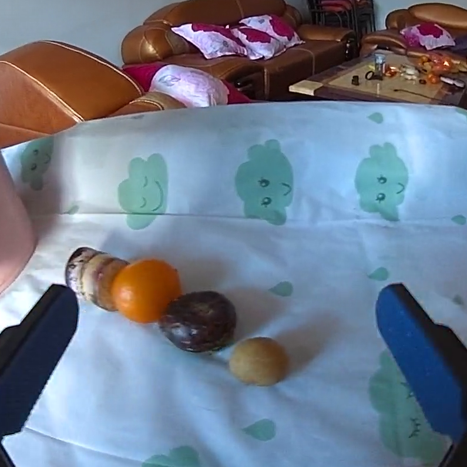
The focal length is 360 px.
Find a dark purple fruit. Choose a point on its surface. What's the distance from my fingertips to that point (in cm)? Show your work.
Where the fingertips would meet: at (225, 278), depth: about 13.1 cm
Dark purple fruit: at (198, 321), depth: about 16.5 cm
Ahead = object depth - fingertip depth = 16.5 - 13.1 = 3.4 cm
Right of the fingertips: about -1.3 cm
Down from the fingertips: about 3.1 cm
Straight-line distance = sqrt(ahead^2 + right^2 + down^2) = sqrt(3.4^2 + (-1.3)^2 + 3.1^2) = 4.8 cm
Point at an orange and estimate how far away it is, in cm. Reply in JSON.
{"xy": [147, 289], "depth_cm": 18.0}
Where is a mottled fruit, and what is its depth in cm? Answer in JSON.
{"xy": [89, 274], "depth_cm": 18.9}
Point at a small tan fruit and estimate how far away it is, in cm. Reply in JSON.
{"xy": [258, 361], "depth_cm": 14.7}
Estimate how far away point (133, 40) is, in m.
2.33
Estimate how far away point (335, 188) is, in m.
0.26
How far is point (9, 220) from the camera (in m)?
0.23
